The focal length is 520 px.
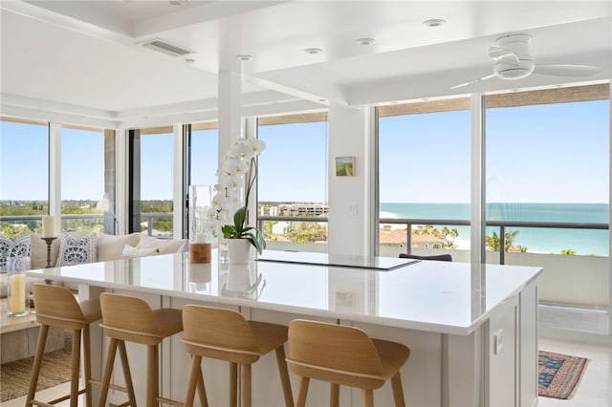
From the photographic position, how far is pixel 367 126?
6129 millimetres

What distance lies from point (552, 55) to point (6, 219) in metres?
6.75

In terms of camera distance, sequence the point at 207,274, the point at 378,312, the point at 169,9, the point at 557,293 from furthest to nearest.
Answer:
1. the point at 557,293
2. the point at 169,9
3. the point at 207,274
4. the point at 378,312

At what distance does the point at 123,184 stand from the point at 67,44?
13.8 feet

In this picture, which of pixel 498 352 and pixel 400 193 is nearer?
pixel 498 352

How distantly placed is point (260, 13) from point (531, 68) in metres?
1.86

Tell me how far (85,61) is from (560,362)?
498 cm

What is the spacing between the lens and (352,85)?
5676mm

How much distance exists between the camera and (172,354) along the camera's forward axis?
276 cm

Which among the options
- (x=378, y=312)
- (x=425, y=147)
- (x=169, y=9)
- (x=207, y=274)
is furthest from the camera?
(x=425, y=147)

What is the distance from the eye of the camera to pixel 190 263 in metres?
3.16

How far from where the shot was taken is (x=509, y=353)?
7.68 feet

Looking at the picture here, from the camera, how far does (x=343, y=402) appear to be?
7.37 feet

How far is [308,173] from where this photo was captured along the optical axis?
22.1 ft

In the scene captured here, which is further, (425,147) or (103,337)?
(425,147)

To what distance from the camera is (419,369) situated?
2064mm

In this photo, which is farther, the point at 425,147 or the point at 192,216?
the point at 425,147

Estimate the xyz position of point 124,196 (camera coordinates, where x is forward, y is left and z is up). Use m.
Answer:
(8.34, 2.92, 0.12)

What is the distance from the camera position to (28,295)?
170 inches

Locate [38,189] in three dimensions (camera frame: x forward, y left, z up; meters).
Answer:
(7.28, 3.75, 0.19)

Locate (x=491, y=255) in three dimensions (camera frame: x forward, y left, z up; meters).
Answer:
(5.37, -1.92, -0.54)

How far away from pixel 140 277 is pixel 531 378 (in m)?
2.16

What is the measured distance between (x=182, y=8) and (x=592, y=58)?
342cm
